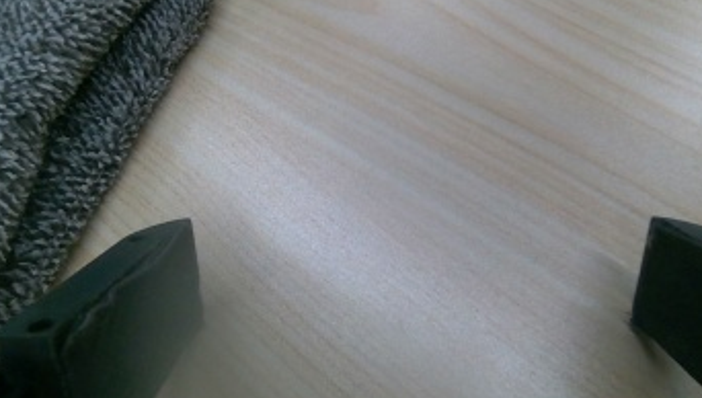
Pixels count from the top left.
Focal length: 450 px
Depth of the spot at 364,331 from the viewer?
0.095 m
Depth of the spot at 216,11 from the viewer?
0.143 m
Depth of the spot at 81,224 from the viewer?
0.109 m
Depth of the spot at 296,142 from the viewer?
0.118 m
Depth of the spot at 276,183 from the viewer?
0.113 m
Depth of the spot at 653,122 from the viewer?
0.114 m
